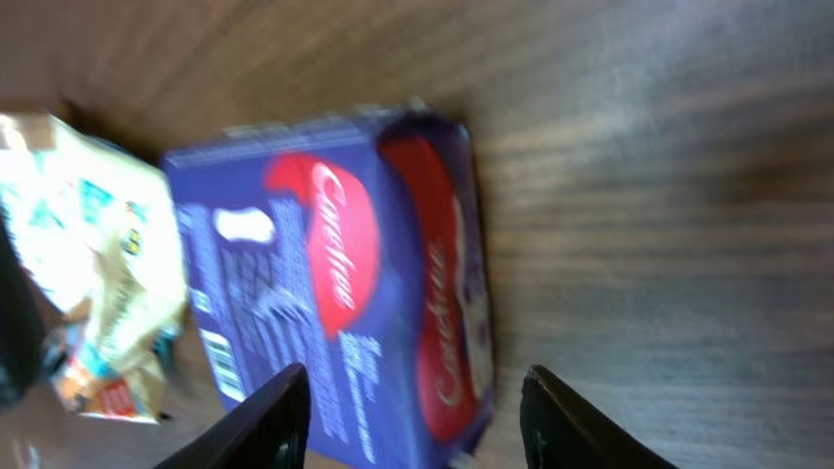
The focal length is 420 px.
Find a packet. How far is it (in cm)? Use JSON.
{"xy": [85, 197], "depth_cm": 25.3}
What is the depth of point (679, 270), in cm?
12.8
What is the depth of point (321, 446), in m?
0.15
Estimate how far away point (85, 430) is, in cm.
52.6
